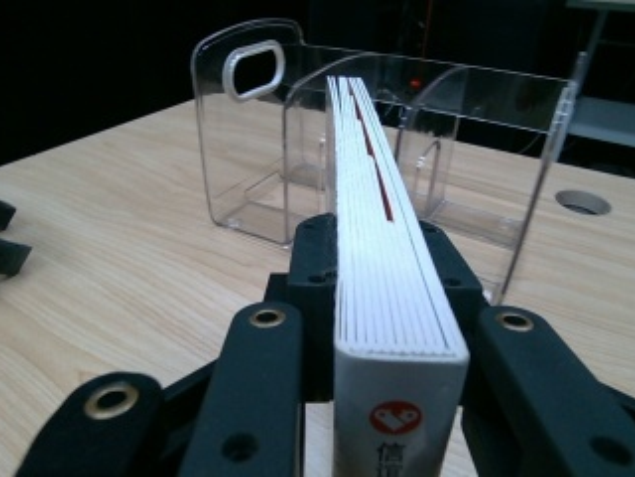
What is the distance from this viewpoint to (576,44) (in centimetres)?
148.4

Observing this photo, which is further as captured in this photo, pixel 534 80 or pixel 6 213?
pixel 6 213

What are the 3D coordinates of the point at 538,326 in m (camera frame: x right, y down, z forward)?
(0.037, 0.015, 0.071)

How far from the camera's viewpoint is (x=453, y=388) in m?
0.06

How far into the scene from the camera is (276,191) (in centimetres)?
42.4

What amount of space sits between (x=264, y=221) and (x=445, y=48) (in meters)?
1.57

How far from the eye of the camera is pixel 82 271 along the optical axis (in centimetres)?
32.3

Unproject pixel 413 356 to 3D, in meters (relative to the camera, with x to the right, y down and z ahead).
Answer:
(0.014, 0.017, 0.061)

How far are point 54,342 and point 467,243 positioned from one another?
301 millimetres

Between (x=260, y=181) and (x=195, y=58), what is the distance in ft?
0.44

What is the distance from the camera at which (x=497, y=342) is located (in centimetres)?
6.7

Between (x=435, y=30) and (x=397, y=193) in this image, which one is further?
(x=435, y=30)

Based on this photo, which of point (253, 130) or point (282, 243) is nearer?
point (282, 243)

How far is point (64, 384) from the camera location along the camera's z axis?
24.1 cm

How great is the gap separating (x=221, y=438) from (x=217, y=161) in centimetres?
32.0

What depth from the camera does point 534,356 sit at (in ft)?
0.21

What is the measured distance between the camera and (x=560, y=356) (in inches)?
2.53
